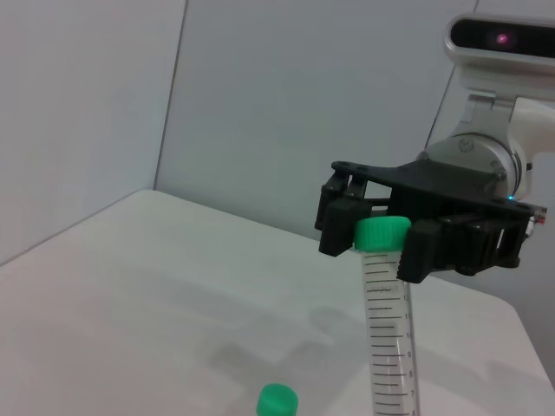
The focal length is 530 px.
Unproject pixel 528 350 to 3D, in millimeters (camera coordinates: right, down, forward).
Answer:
(312, 171, 648)

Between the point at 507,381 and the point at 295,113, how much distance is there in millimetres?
442

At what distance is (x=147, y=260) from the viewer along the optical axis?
61.1cm

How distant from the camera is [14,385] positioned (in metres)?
0.39

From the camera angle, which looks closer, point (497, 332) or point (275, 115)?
point (497, 332)

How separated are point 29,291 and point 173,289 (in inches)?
5.48

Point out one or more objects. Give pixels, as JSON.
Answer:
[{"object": "tube", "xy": [387, 328]}]

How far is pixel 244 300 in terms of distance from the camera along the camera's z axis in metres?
0.58

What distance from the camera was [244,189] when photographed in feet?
2.69

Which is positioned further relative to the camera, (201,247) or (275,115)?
(275,115)

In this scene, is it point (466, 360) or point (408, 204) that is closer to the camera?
point (408, 204)

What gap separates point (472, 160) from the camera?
325 millimetres

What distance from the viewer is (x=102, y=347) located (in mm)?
452

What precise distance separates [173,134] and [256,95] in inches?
5.70

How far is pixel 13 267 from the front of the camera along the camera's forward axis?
52.8 centimetres

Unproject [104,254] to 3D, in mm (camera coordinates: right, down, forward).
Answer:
(-189, 50, 600)

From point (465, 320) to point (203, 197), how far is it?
0.42 metres

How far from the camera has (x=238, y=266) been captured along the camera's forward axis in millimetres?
657
